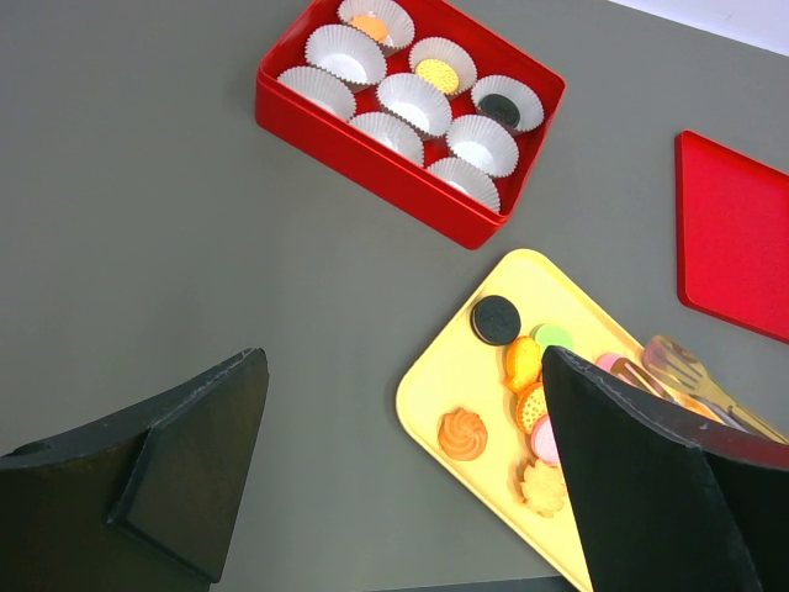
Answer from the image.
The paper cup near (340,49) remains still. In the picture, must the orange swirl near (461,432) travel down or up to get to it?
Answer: Up
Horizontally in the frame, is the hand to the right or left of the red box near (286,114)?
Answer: Right
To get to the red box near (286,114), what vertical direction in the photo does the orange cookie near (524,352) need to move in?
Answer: Up
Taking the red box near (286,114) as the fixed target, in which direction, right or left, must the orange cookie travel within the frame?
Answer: Left
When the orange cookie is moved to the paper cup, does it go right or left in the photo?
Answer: Left
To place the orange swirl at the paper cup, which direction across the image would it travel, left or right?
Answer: Left
